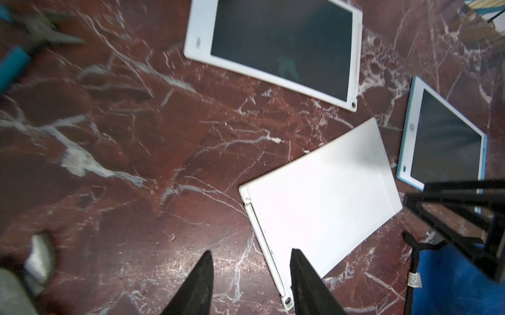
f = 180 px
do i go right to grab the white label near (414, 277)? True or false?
true

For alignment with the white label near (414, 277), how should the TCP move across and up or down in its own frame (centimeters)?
27.7 right; 21.9 down

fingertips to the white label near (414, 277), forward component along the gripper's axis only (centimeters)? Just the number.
11.8

